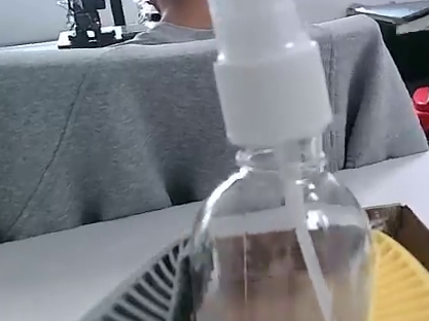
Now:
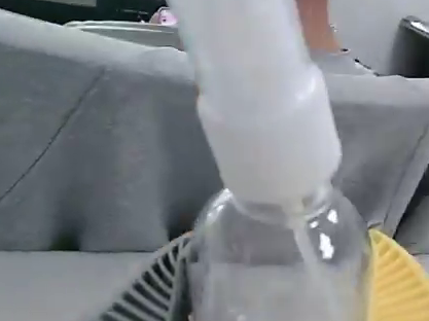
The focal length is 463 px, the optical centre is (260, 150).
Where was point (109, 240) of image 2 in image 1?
[125, 205]
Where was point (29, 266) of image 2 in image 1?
[69, 239]
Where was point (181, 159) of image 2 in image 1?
[163, 125]
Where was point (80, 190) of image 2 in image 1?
[93, 168]
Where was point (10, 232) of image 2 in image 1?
[48, 216]
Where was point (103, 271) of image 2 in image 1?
[127, 227]
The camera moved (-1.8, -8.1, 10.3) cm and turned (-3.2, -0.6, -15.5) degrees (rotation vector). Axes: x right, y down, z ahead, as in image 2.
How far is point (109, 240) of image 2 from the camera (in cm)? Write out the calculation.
In image 1: (125, 205)
Lens distortion: small
With the camera's turn undone = (125, 205) rotated by (3.2, 0.6, 15.5) degrees = (124, 142)
Disparity in y = 142 - 240 = -98 px
Pixels from centre = 142 - 150 = -8 px
Depth = (focal length * move down - pixels from centre * move ahead) / disparity = (463 * (-8.1) - (-8) * 10.3) / (-98) = (-3750.3 - (-82.4)) / (-98) = -3667.9 / (-98) = 37.4 cm
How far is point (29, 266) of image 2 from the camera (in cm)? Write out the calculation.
In image 1: (69, 239)
Lens distortion: small
With the camera's turn undone = (69, 239) rotated by (3.2, 0.6, 15.5) degrees = (63, 160)
Disparity in y = 160 - 266 = -106 px
Pixels from centre = 160 - 150 = 10 px
Depth = (focal length * move down - pixels from centre * move ahead) / disparity = (463 * (-8.1) - 10 * 10.3) / (-106) = (-3750.3 - 103) / (-106) = -3853.3 / (-106) = 36.4 cm
